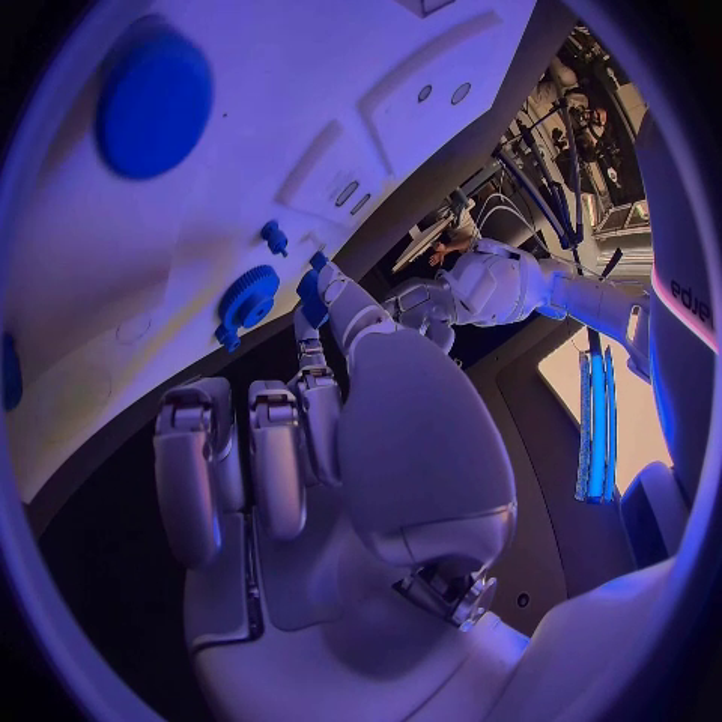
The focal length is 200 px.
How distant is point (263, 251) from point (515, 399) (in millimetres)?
2327

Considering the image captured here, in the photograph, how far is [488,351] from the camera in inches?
98.13

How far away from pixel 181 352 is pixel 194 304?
0.054 m

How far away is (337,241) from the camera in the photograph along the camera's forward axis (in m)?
0.243

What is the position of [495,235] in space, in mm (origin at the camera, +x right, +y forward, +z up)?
(974, 1110, 700)

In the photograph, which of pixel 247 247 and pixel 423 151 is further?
pixel 423 151

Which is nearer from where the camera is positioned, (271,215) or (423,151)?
(271,215)

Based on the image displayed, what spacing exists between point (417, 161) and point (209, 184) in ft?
0.696

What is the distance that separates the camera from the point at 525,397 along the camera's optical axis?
5.216 ft

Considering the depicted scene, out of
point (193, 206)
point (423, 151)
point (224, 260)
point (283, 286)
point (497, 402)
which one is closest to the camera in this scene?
point (193, 206)

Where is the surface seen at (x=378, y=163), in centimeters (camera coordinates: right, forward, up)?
(1.9, 14.0, 13.4)

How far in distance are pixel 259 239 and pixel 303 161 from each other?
0.179ft

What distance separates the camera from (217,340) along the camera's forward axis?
18.9 centimetres

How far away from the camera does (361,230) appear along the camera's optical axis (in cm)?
27.8

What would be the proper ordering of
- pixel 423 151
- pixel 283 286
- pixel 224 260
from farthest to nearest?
pixel 283 286
pixel 423 151
pixel 224 260

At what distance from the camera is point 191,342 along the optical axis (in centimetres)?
14.5

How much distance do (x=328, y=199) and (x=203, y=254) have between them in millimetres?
94

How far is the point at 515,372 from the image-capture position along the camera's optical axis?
1.906 meters

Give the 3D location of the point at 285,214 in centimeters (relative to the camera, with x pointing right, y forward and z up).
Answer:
(-5.0, 12.4, 8.3)

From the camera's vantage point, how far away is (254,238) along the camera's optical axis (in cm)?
11.9

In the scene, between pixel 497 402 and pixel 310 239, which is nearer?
pixel 310 239

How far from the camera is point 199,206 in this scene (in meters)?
0.064

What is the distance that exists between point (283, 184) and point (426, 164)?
21.9 centimetres
